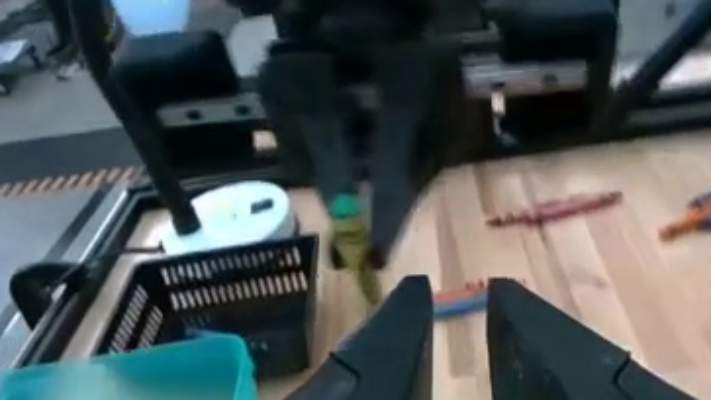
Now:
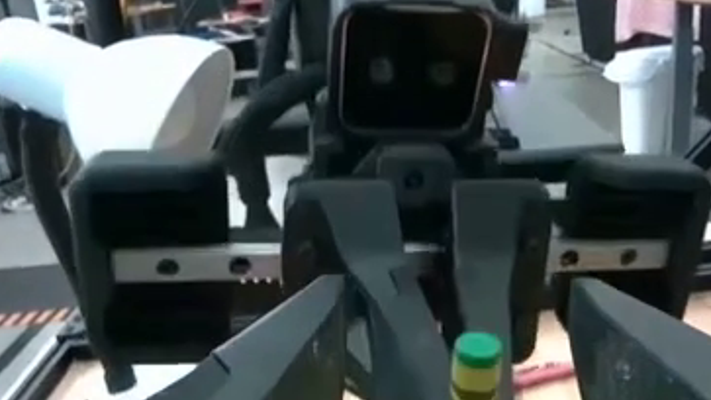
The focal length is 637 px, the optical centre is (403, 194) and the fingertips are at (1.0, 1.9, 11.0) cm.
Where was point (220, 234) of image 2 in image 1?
[230, 84]
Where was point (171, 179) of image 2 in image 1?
[182, 61]
